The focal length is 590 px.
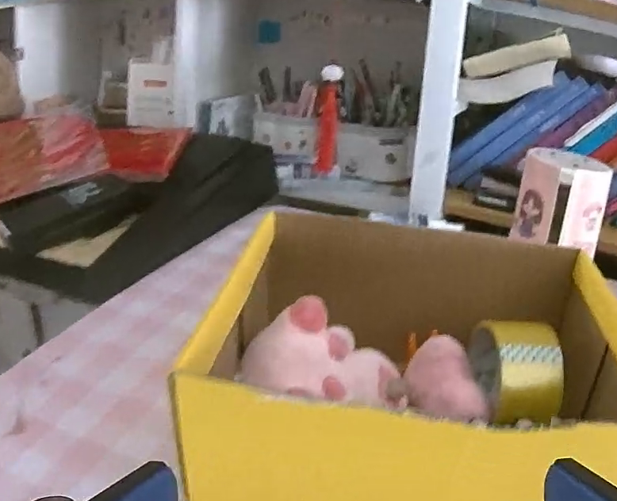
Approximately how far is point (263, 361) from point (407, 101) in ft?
2.225

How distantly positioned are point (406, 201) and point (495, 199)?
137 millimetres

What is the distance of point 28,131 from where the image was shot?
873 mm

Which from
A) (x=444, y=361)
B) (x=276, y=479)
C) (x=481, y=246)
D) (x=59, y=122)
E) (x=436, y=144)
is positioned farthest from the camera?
(x=59, y=122)

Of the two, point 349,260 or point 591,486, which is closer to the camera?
point 591,486

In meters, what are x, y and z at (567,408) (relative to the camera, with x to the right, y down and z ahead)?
(0.182, 0.109, 0.378)

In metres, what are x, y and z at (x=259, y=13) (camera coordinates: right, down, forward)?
(-0.096, -0.440, 1.031)

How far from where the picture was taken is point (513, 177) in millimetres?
730

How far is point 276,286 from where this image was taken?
448 mm

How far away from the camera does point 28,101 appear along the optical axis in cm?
105.0

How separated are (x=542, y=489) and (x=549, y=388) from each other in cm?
10.3

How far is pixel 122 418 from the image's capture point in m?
0.382

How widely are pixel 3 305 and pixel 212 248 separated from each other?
801 mm

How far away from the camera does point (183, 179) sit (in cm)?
73.0

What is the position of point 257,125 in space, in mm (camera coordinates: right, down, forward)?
(-87, -208, 970)

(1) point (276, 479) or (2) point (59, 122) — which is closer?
(1) point (276, 479)

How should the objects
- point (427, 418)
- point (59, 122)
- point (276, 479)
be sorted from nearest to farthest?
1. point (427, 418)
2. point (276, 479)
3. point (59, 122)

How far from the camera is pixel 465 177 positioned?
30.17 inches

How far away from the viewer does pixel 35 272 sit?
609 mm

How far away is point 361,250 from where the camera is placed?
430mm

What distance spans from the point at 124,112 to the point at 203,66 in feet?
0.633

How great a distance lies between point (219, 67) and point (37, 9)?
1.343 feet

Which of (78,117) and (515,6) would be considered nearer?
(515,6)
